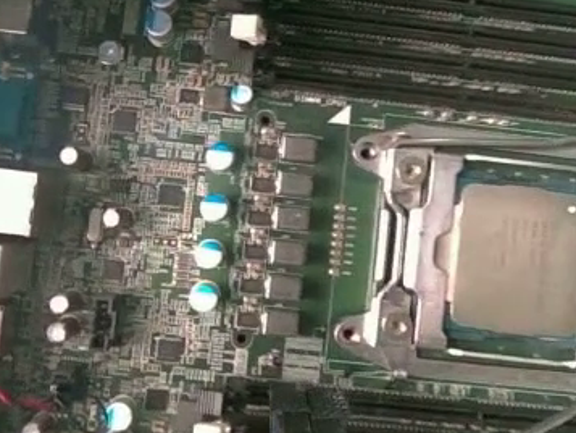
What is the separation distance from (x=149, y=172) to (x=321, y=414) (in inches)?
3.58

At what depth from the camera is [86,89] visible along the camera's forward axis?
0.194m

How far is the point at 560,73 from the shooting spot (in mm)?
202

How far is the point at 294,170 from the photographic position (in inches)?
7.77

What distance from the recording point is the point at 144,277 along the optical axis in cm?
19.6

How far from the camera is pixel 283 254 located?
0.192m

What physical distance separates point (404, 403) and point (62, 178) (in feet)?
0.405

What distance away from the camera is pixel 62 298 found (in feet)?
0.595

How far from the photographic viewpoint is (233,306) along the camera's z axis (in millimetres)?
197

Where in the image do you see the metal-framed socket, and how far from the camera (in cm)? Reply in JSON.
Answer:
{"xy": [399, 259], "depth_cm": 19.6}

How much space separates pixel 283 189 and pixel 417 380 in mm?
72

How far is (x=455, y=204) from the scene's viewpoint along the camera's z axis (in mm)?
196

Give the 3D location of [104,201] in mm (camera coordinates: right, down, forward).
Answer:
(-56, -5, 194)

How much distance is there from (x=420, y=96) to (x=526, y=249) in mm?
57

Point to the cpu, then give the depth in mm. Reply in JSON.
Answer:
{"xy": [526, 259], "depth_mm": 195}

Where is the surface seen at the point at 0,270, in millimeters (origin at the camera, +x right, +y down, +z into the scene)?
(-76, 14, 167)
